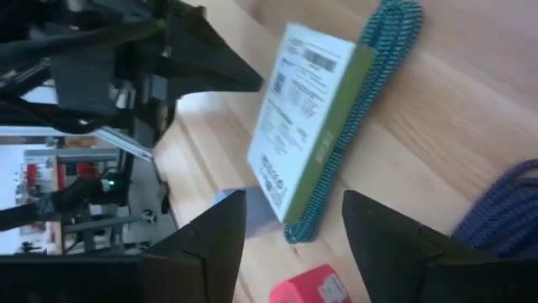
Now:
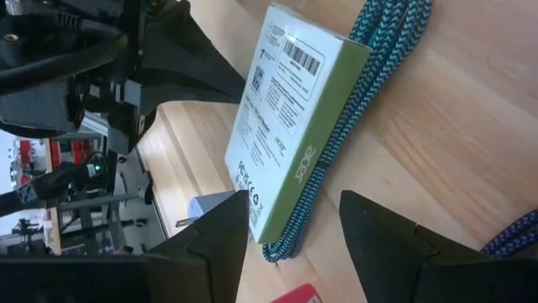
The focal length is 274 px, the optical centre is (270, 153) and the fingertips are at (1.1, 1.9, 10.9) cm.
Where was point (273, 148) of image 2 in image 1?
[296, 137]
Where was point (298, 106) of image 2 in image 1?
[317, 99]
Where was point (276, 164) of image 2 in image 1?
[299, 149]
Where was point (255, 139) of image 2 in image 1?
[278, 133]
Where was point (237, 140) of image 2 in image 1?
[260, 138]
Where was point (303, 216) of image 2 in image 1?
[321, 198]
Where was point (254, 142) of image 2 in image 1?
[277, 136]
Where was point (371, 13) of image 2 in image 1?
[375, 24]
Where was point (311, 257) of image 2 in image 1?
[328, 239]
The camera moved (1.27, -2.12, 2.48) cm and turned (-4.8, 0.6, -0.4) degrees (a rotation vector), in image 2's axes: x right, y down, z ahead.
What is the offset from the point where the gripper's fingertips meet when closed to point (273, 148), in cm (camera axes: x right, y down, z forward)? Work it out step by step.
In image 1: (296, 137)
Lens distortion: small
Without the rotation = (296, 137) rotated by (4.8, -0.6, 0.4) degrees = (294, 114)
Disparity in y = 114 - 148 = -34 px
Pixels from centre = 114 - 153 = -39 px
Depth = (focal length * move down - pixels from centre * move ahead) / disparity = (274 * (-2.12) - (-39) * 2.48) / (-34) = (-580.88 - (-96.72)) / (-34) = -484.16 / (-34) = 14.2 cm
Right of the camera = (x - centre x) * depth / focal length = (273 - 270) * 14.2 / 274 = 0.2 cm
Down from the camera = (y - centre y) * depth / focal length = (148 - 153) * 14.2 / 274 = -0.3 cm
Offset = (right, down, depth) - fingertips = (0.2, -0.3, 14.2) - (1.1, 1.9, 10.9) = (-0.9, -2.2, 3.3) cm
Would closing now pinch that exact spot? no
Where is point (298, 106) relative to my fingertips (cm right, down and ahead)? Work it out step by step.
In image 1: (317, 99)
Lens distortion: small
Without the rotation = (317, 99) rotated by (4.8, -0.6, 0.4) degrees = (315, 75)
Disparity in y = 75 - 106 = -31 px
Pixels from centre = 75 - 153 = -78 px
Depth = (focal length * move down - pixels from centre * move ahead) / disparity = (274 * (-2.12) - (-78) * 2.48) / (-31) = (-580.88 - (-193.44)) / (-31) = -387.44 / (-31) = 12.5 cm
Right of the camera = (x - centre x) * depth / focal length = (298 - 270) * 12.5 / 274 = 1.3 cm
Down from the camera = (y - centre y) * depth / focal length = (106 - 153) * 12.5 / 274 = -2.1 cm
Offset = (right, down, depth) - fingertips = (1.3, -2.1, 12.5) - (1.1, 1.9, 10.9) = (0.2, -4.0, 1.6) cm
Would closing now pinch that exact spot? no
